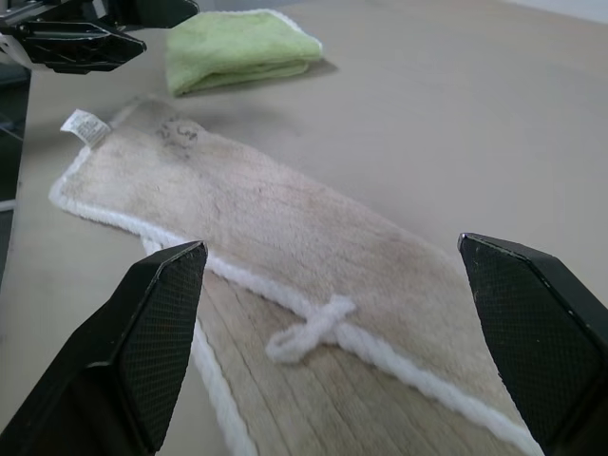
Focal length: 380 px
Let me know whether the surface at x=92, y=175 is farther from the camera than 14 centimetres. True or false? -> True.
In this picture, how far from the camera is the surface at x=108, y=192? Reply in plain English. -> The surface at x=108, y=192 sits about 27.8 centimetres away.
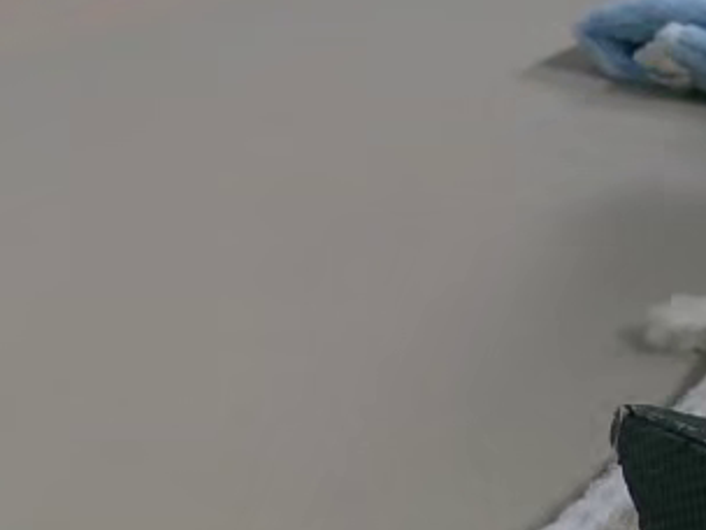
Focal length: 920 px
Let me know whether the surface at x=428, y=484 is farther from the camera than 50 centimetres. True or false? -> False.
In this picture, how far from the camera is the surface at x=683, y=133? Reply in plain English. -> The surface at x=683, y=133 sits about 38.2 centimetres away.
